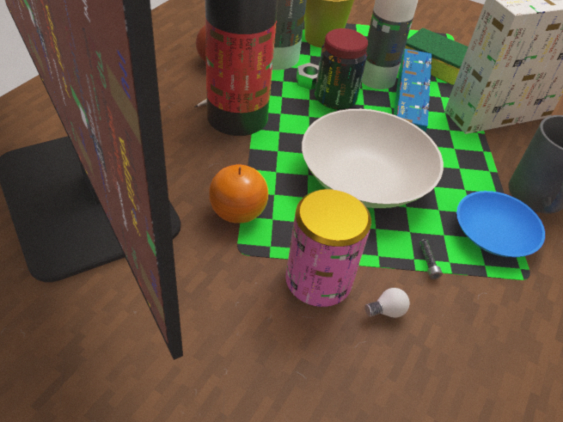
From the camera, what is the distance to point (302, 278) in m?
0.556

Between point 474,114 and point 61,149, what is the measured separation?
22.39 inches

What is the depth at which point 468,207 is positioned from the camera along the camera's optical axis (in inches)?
27.12

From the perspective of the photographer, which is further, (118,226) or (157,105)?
(118,226)

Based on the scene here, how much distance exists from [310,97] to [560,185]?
371 mm

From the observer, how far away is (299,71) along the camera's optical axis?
850 mm

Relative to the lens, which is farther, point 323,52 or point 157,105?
point 323,52

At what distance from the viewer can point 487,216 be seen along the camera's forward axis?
0.693 metres

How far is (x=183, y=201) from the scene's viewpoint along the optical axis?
26.49 inches

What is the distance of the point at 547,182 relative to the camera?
2.229 feet

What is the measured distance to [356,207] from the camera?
0.535 metres

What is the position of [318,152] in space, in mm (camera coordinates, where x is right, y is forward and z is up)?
(49, 724, 77)

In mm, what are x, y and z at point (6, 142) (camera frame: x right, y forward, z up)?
(-360, 718, 90)

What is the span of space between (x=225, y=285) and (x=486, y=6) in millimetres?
495

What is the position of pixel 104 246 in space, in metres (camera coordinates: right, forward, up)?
(-0.195, 0.604, -0.039)

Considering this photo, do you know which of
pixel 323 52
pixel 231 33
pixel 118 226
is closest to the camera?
pixel 118 226

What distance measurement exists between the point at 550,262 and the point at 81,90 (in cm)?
55.5

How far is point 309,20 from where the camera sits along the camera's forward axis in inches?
35.93

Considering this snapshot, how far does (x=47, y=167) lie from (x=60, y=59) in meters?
0.274

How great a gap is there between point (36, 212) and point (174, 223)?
6.17 inches

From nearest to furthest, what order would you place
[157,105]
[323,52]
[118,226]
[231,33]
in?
[157,105] → [118,226] → [231,33] → [323,52]

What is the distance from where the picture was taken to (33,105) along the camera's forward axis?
0.774 m
